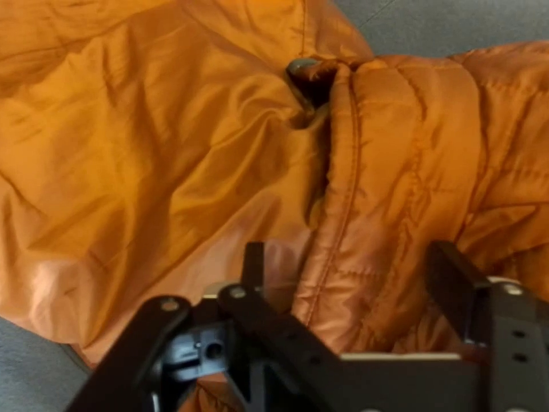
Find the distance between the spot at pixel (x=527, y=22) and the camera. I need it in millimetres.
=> The depth is 356 mm.
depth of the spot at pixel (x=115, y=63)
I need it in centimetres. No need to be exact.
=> About 20 cm from the camera.
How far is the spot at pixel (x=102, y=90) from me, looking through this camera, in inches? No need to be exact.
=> Estimated at 8 in.
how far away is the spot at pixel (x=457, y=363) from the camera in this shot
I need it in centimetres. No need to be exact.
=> 10 cm from the camera.
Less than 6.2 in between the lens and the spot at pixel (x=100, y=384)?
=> yes
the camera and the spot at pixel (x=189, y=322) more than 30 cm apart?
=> no
